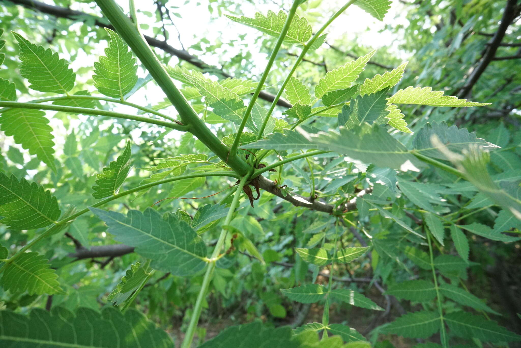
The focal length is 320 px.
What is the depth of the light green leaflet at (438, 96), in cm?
25.2
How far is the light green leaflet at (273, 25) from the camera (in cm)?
25.9
